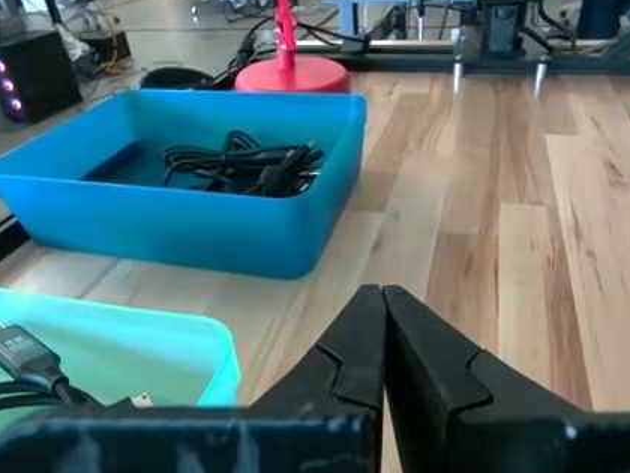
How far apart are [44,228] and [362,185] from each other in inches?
10.07

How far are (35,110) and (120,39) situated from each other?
4.568 feet

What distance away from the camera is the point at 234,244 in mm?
322

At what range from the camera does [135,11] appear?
5432 millimetres

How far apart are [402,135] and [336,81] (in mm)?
145

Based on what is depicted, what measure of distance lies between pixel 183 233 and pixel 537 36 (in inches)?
22.33

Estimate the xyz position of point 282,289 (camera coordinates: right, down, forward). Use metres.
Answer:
(-0.021, 0.035, 0.324)

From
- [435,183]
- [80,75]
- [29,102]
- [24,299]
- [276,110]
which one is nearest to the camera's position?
[24,299]

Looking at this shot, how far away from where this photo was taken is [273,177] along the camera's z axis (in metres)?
0.37

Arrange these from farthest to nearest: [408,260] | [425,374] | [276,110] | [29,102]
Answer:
[29,102], [276,110], [408,260], [425,374]

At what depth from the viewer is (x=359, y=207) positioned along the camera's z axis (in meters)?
0.40

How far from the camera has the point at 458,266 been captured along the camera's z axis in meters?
0.32

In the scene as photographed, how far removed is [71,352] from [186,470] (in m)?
0.24

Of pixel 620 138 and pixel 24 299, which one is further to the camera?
pixel 620 138

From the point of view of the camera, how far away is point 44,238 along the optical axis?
1.253 ft

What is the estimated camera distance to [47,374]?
21.3 cm

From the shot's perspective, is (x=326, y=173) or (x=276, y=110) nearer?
(x=326, y=173)

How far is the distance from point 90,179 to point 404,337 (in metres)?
0.45

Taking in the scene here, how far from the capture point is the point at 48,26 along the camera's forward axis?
11.982 ft

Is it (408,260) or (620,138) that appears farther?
(620,138)

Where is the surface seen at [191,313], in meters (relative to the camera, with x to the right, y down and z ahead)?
(-0.078, 0.049, 0.313)

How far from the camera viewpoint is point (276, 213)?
11.50 inches

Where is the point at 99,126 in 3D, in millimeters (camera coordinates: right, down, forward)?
(-205, -104, 469)
